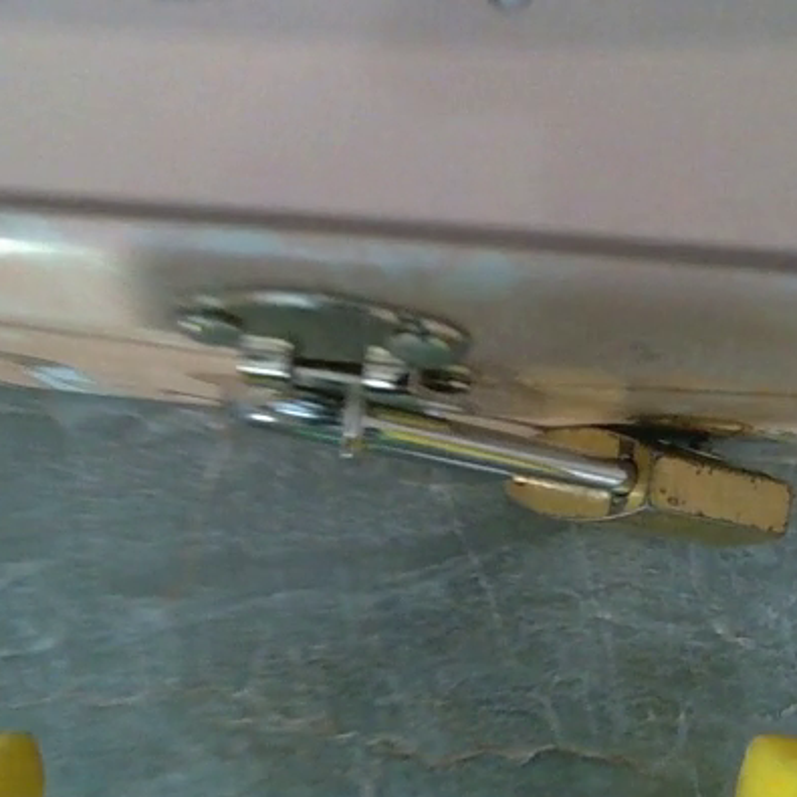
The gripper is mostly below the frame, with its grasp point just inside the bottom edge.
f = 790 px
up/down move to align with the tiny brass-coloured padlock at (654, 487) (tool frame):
Up by 0.03 m
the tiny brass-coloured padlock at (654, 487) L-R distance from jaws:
Right by 0.03 m
